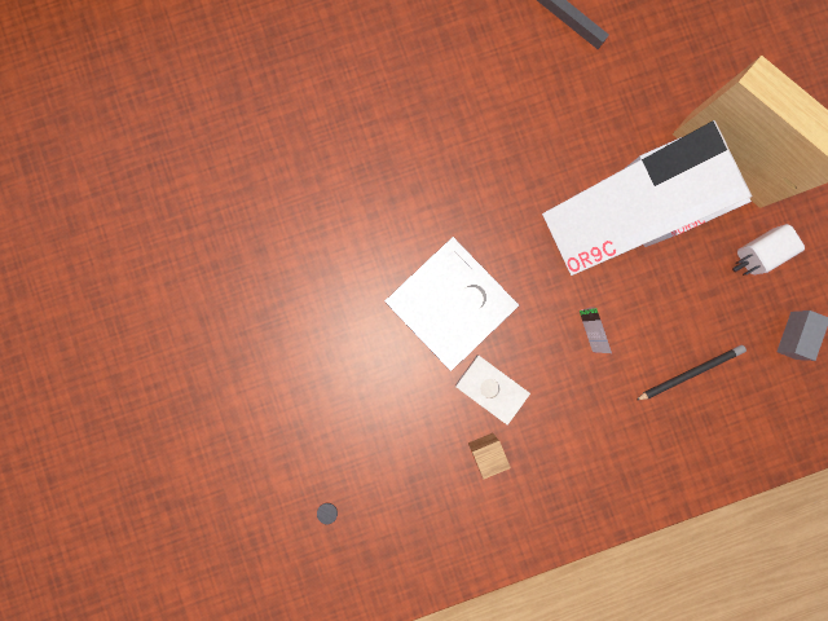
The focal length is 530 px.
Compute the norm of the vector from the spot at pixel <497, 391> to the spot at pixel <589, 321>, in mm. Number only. 109
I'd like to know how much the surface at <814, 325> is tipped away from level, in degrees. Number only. 0
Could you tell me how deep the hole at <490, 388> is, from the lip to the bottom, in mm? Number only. 9
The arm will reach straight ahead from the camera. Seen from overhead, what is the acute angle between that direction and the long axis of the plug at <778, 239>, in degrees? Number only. 58
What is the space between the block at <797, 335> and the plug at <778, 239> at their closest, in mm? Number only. 50
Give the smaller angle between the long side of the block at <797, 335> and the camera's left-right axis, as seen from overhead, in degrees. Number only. 69
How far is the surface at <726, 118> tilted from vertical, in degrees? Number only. 0
